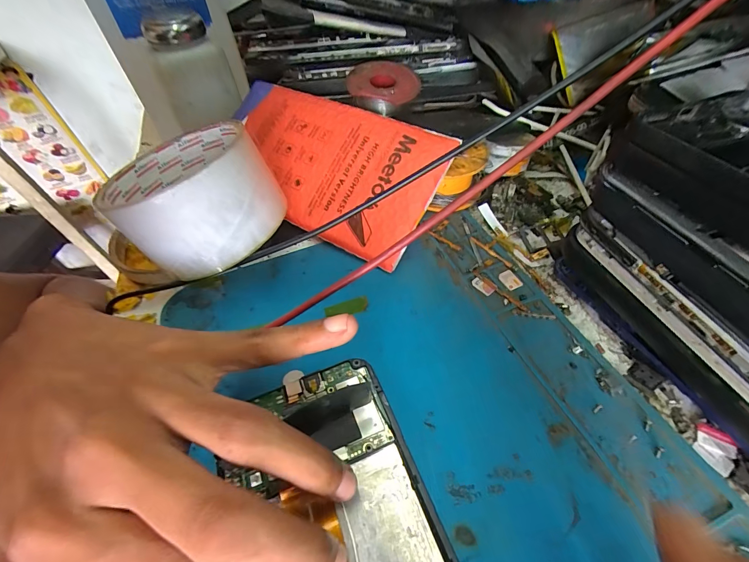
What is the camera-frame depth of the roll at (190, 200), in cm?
18.9
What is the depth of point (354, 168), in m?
0.226
